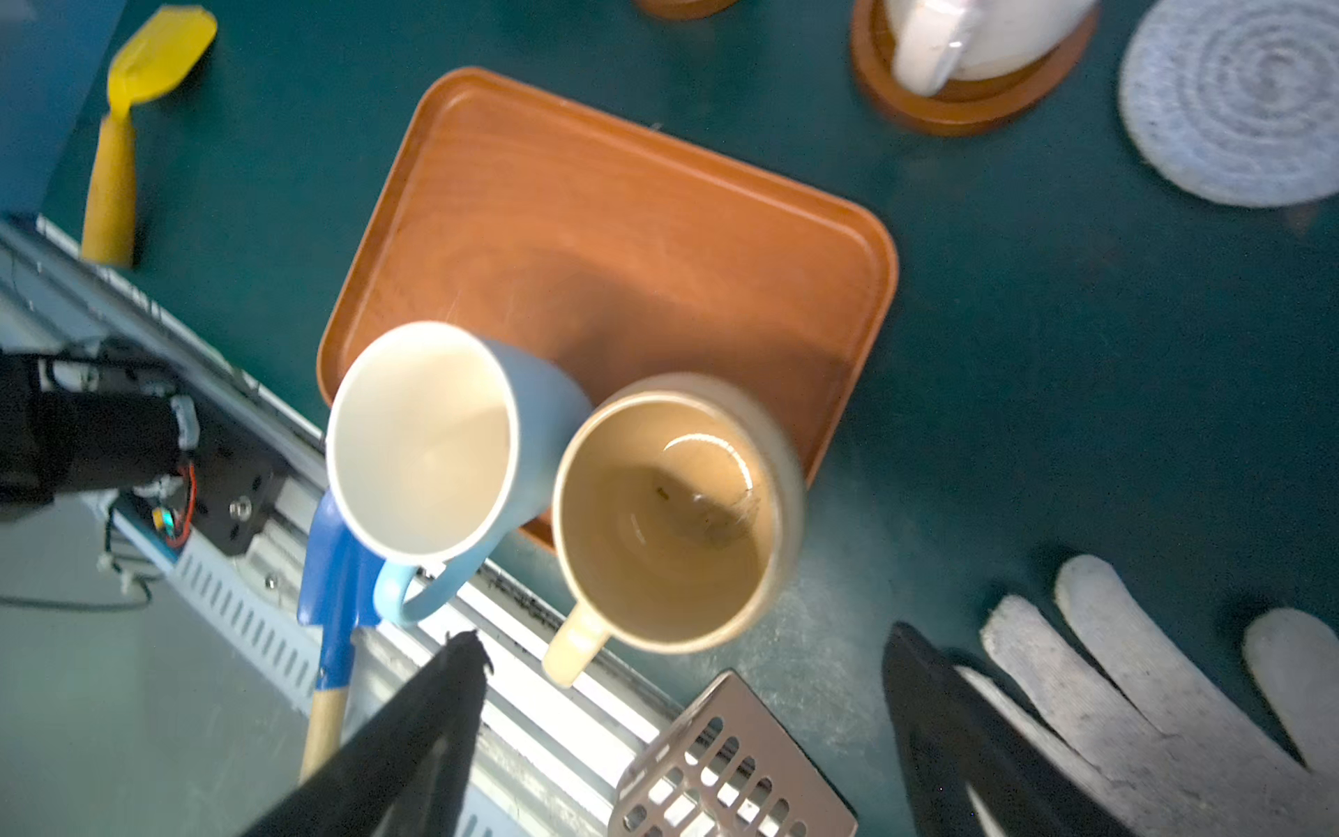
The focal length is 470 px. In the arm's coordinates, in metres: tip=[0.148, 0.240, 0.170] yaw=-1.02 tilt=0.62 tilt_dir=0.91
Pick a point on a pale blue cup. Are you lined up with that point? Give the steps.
Pale blue cup: at (457, 416)
Spot straight below the gripper: (739, 525)
Offset right in the picture ≈ -0.122 m
Offset up in the picture ≈ 0.052 m
Picture right, in the arm's axes = (cos(yaw), sin(yaw)) = (cos(-1.02), sin(-1.02)) = (0.523, -0.852)
Picture up, in the arm's axes = (-sin(yaw), cos(yaw)) = (0.852, 0.523)
Move = offset right · picture right + offset up · picture up = -0.122 · (0.523, -0.852) + 0.052 · (0.852, 0.523) = (-0.020, 0.131) m
Target = tip + move = (0.148, 0.240) + (-0.020, 0.131) = (0.128, 0.371) m
Length of the move = √((-0.020)² + 0.131²) = 0.133 m
Lined up (within 0.02 m)? 0.133 ≥ 0.02, so no
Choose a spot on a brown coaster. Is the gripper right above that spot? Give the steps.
Brown coaster: at (969, 109)
Spot straight below the gripper: (739, 525)
Offset right in the picture ≈ 0.117 m
Offset up in the picture ≈ 0.192 m
Picture right, in the arm's axes = (cos(yaw), sin(yaw)) = (cos(-1.02), sin(-1.02)) = (0.523, -0.852)
Picture up, in the arm's axes = (-sin(yaw), cos(yaw)) = (0.852, 0.523)
Move = offset right · picture right + offset up · picture up = 0.117 · (0.523, -0.852) + 0.192 · (0.852, 0.523) = (0.225, 0.001) m
Target = tip + move = (0.148, 0.240) + (0.225, 0.001) = (0.373, 0.241) m
Length of the move = √(0.225² + 0.001²) = 0.225 m
Lined up (within 0.02 m)? 0.225 ≥ 0.02, so no
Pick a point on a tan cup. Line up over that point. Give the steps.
Tan cup: at (681, 478)
Spot straight below the gripper: (739, 525)
Offset right in the picture ≈ -0.031 m
Offset up in the picture ≈ 0.022 m
Picture right, in the arm's axes = (cos(yaw), sin(yaw)) = (cos(-1.02), sin(-1.02)) = (0.523, -0.852)
Picture up, in the arm's axes = (-sin(yaw), cos(yaw)) = (0.852, 0.523)
Move = offset right · picture right + offset up · picture up = -0.031 · (0.523, -0.852) + 0.022 · (0.852, 0.523) = (0.003, 0.038) m
Target = tip + move = (0.148, 0.240) + (0.003, 0.038) = (0.151, 0.278) m
Length of the move = √(0.003² + 0.038²) = 0.038 m
Lined up before the move (within 0.02 m)? 0.038 ≥ 0.02, so no
